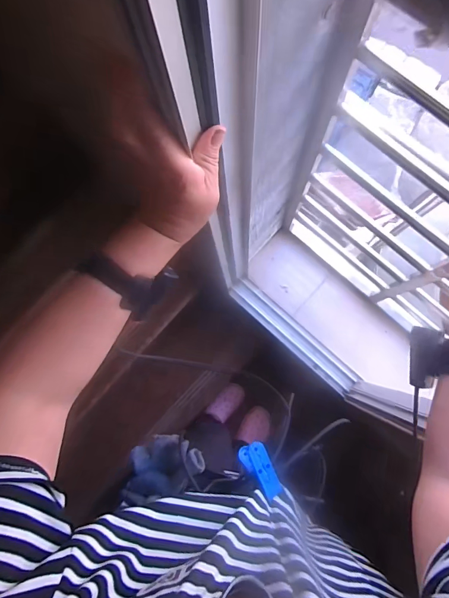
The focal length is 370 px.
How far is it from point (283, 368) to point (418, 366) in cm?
82.5

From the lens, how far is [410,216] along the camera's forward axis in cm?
63.0

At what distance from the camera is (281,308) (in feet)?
3.507

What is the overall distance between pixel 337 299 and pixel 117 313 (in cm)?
84.0

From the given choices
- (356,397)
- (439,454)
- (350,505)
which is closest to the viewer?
(439,454)

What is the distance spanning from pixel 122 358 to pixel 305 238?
62.5 cm

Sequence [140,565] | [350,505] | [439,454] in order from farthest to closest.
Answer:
[350,505] → [439,454] → [140,565]

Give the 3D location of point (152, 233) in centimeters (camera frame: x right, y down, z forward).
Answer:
(-6.9, -6.2, 35.5)

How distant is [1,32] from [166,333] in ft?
2.994

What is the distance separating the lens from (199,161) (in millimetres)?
320

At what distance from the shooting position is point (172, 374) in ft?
4.375

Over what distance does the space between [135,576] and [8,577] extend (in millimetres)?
91

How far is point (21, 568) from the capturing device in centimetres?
23.9

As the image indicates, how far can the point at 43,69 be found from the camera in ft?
3.607

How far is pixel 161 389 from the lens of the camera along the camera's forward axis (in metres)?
1.319

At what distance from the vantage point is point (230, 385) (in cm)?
130.3

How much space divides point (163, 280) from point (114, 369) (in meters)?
0.286

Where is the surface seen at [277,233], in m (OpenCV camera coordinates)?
(0.154, -0.192, 1.091)

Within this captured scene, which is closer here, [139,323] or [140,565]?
[140,565]

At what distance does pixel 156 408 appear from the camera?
4.328 feet

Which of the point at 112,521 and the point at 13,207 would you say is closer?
the point at 112,521

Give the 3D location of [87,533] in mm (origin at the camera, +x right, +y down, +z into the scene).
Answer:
(-107, 183, 291)

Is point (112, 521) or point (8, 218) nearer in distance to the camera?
point (112, 521)
